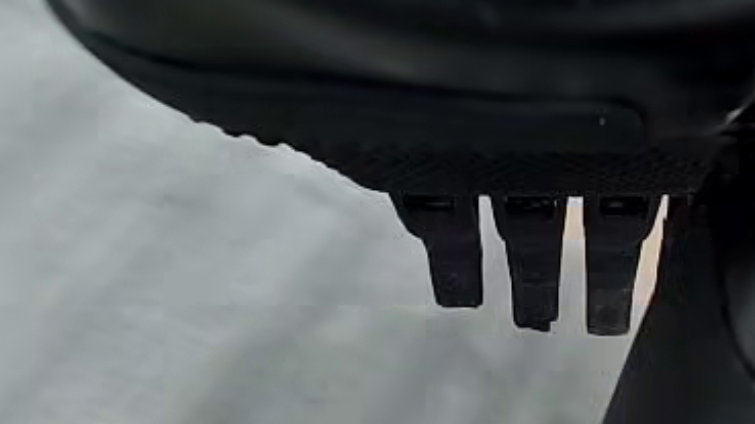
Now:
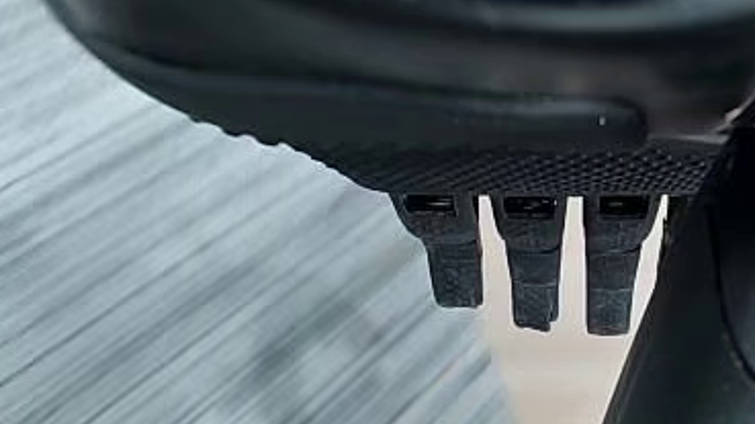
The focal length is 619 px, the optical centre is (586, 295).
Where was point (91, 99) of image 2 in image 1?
[244, 262]
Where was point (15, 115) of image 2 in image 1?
[189, 304]
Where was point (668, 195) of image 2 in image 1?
on the gripper
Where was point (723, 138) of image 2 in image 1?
on the gripper
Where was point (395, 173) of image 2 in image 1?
on the gripper
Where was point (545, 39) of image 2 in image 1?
on the gripper
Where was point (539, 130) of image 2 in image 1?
on the gripper
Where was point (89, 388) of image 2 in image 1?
out of view
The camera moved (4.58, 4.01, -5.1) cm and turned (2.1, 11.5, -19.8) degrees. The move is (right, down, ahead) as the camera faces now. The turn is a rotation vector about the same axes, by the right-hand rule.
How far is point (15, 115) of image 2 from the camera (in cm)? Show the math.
Same point in image 1: (189, 304)
Lens distortion: small
Without the rotation = (189, 304) rotated by (-2.1, -11.5, 19.8) degrees = (10, 148)
Shift in y = 148 − 115 = 33 px
Pixels from centre = 148 − 295 = -147 px
Depth = (focal length × move down − pixels from centre × move ahead) / shift = (619 × 4.01 − (-147) × (-5.1)) / 33 = (2482.19 − 749.7) / 33 = 1732.49 / 33 = 52.5 cm
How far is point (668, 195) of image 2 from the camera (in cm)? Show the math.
Same point in image 1: it moves with the camera, so can't triangulate
Depth ≈ 8.8 cm
